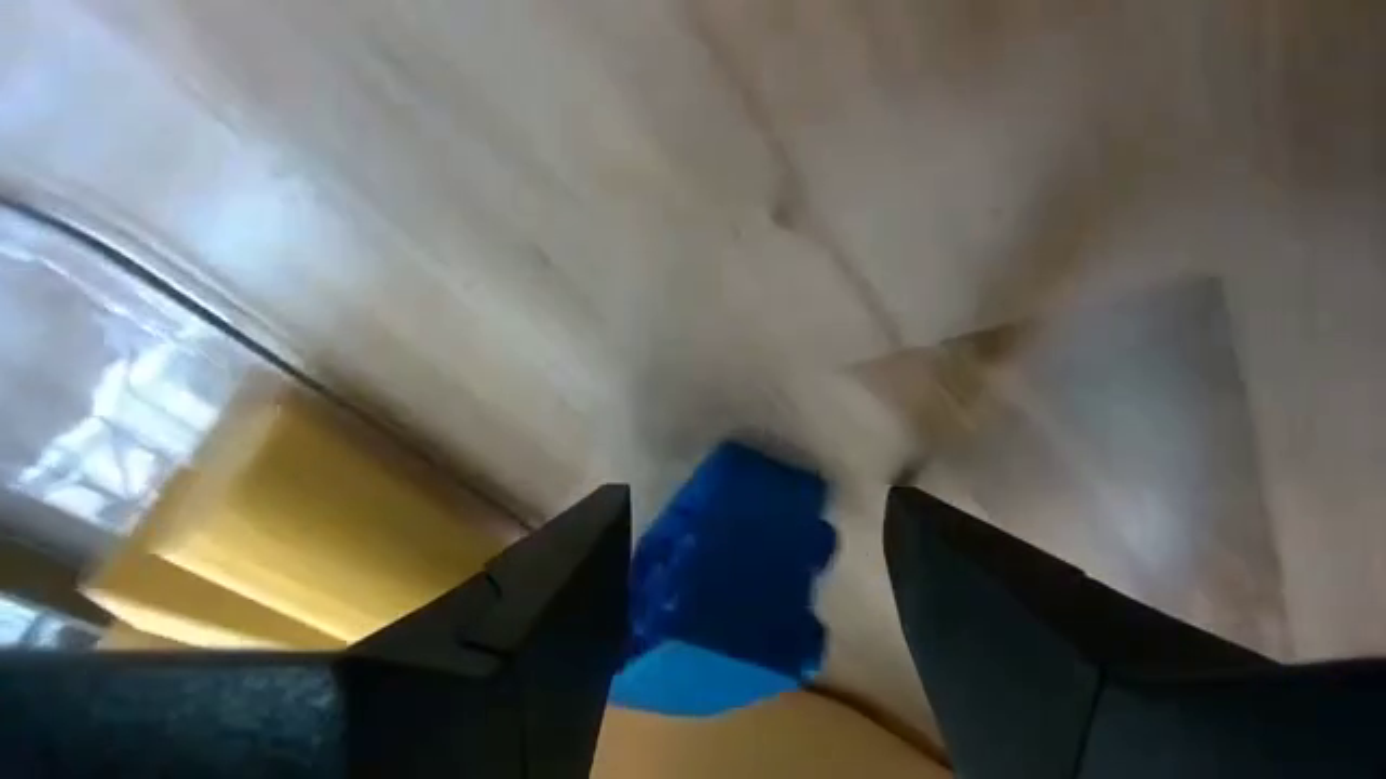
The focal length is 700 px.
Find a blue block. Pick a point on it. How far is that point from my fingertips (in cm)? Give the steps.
Where the fingertips would meet: at (763, 519), depth: about 11.0 cm
Blue block: at (733, 550), depth: about 9.9 cm
Ahead = object depth - fingertip depth = 9.9 - 11.0 = -1.1 cm
Right of the fingertips: about -0.5 cm
Down from the fingertips: about 0.3 cm
Total distance = sqrt(ahead^2 + right^2 + down^2) = sqrt((-1.1)^2 + (-0.5)^2 + 0.3^2) = 1.2 cm
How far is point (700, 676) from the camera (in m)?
0.099
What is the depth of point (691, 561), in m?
0.095
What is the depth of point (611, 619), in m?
0.088
